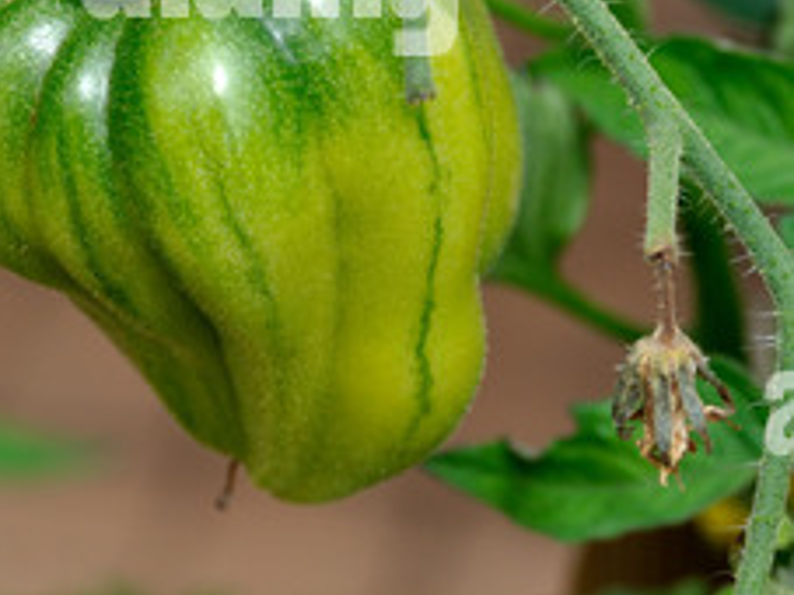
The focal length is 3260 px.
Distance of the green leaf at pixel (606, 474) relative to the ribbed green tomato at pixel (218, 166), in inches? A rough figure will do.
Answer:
4 inches
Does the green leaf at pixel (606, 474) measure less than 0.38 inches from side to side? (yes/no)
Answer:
no
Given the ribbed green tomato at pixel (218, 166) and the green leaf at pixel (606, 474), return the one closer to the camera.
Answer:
the ribbed green tomato
